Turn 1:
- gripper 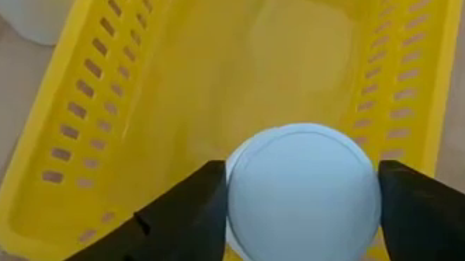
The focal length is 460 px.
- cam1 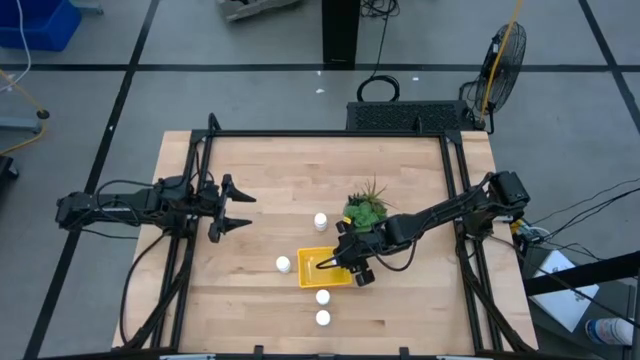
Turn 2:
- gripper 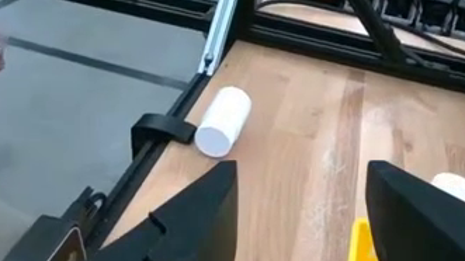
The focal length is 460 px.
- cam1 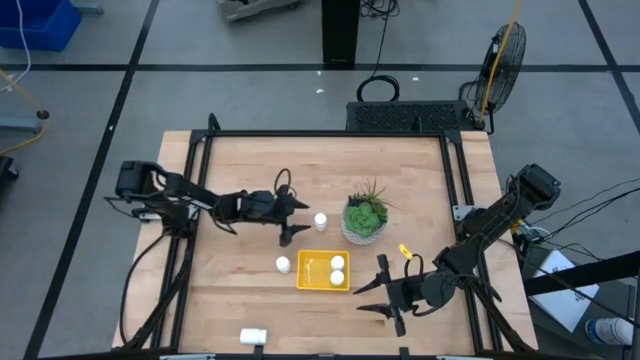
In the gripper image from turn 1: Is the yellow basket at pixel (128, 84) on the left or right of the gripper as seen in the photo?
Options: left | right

left

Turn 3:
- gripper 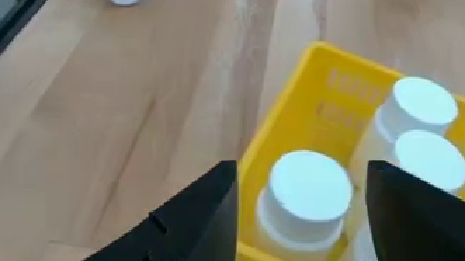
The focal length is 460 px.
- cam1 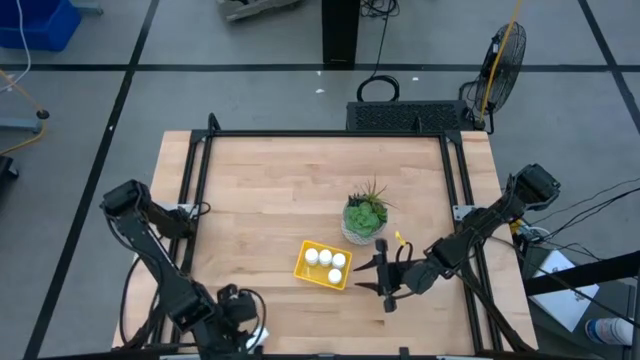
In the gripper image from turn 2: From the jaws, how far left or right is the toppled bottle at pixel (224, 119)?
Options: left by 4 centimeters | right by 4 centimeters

left by 4 centimeters

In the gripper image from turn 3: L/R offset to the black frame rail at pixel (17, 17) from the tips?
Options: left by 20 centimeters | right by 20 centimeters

left by 20 centimeters

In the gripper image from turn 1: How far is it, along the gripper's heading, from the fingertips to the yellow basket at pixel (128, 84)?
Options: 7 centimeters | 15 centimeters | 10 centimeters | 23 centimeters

7 centimeters

